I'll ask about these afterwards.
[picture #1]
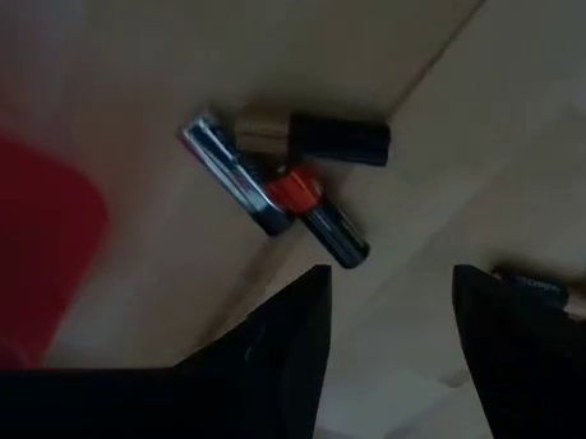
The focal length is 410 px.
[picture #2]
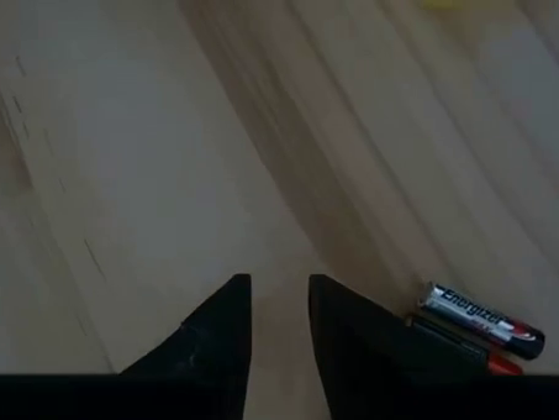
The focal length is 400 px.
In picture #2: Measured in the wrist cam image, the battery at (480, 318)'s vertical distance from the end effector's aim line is 1.5 inches down.
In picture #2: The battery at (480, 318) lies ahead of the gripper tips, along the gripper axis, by 1.8 inches.
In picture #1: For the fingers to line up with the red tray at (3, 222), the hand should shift 4.5 inches left.
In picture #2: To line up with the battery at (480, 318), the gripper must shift right.
